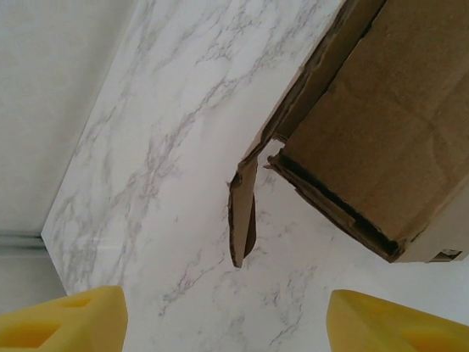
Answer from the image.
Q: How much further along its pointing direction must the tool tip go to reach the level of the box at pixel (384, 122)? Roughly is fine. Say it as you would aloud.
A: Twenty millimetres
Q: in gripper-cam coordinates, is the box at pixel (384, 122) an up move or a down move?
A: Up
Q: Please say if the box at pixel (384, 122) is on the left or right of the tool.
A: Right
